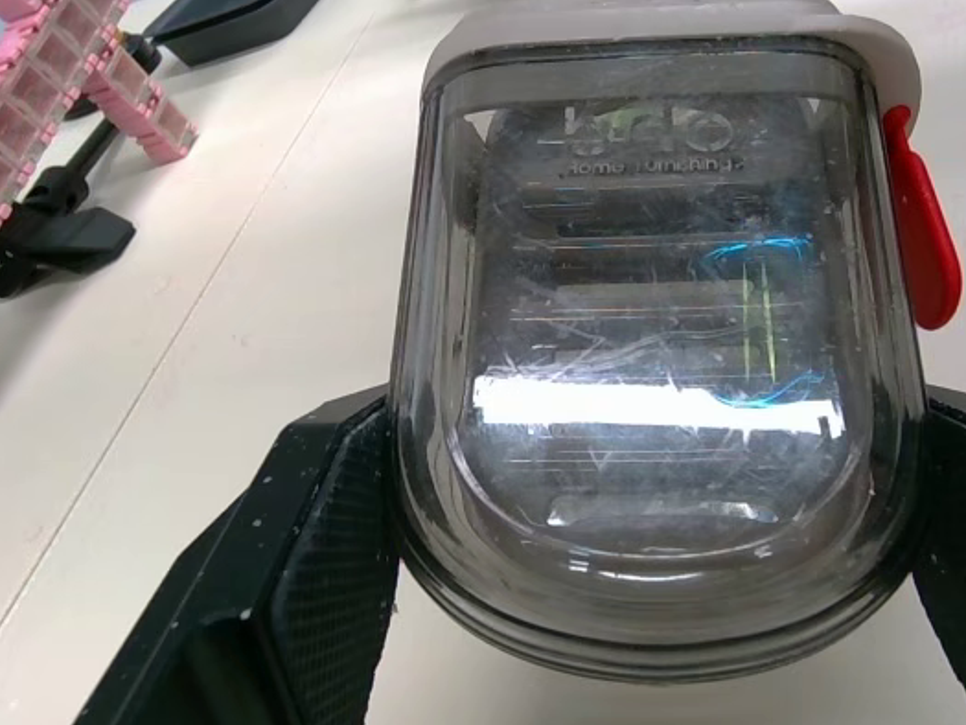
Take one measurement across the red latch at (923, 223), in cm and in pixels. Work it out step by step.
Actual size ≈ 3.1 cm
Endpoints: (900, 108), (943, 323)
Apparent size = √((943 − 900)² + (323 − 108)²) = 219 px
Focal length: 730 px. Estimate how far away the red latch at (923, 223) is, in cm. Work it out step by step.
Distance from the camera = focal length × actual size ÷ apparent size = 730 × 3.1 ÷ 219 = 10.3 cm
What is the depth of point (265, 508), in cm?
6.5
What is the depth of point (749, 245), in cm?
9.3
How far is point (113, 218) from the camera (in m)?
0.333
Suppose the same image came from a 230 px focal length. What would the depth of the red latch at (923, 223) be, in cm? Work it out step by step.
Distance from the camera = focal length × actual size ÷ apparent size = 230 × 3.1 ÷ 219 = 3.3 cm
